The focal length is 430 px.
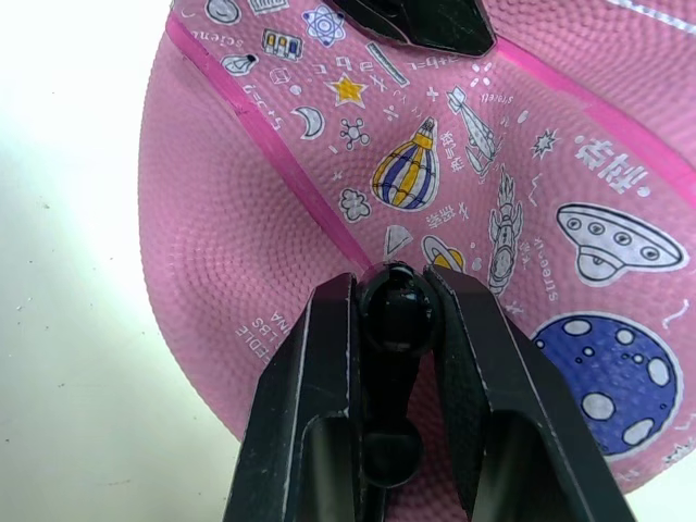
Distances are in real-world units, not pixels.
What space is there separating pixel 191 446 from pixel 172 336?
0.203 ft

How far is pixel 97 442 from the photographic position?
0.132 metres

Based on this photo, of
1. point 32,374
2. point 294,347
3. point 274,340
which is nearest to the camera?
point 294,347

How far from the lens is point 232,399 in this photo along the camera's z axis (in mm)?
95

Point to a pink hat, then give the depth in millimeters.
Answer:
(273,219), 100 millimeters

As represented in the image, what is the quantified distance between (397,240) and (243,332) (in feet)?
0.144

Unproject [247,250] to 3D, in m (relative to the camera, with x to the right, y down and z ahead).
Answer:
(-0.024, -0.002, 0.099)

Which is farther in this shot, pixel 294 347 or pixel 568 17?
pixel 568 17

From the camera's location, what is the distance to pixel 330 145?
4.01 inches

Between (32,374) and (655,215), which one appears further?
(32,374)

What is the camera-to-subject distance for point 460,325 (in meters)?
0.077

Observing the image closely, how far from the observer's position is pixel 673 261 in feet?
0.254

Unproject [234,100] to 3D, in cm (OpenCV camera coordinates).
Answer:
(-2.7, -3.6, 9.7)

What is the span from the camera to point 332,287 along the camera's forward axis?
0.088 m

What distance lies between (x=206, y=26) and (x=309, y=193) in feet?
0.152

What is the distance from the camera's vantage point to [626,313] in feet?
0.260

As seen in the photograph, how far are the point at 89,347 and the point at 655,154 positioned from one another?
172 mm

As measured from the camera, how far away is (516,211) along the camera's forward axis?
0.325 ft
